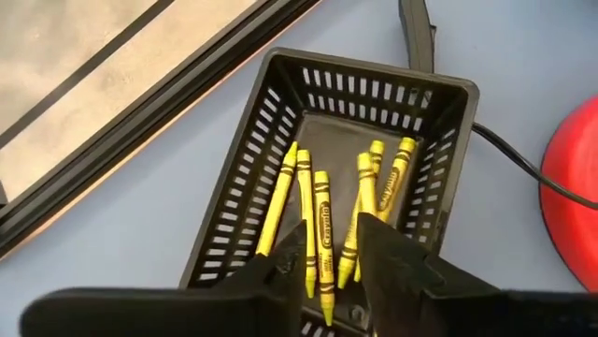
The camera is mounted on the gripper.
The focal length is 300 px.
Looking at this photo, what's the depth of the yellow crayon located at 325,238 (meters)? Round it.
About 0.18 m.

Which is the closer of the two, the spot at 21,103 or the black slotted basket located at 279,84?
Looks like the black slotted basket located at 279,84.

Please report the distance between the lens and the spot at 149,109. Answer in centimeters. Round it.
It's 23 cm away.

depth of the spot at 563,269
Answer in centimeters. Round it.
Roughly 16 cm from the viewpoint.

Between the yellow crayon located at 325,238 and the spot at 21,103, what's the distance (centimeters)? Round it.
Around 150 cm.

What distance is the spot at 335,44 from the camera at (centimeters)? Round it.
22 cm.

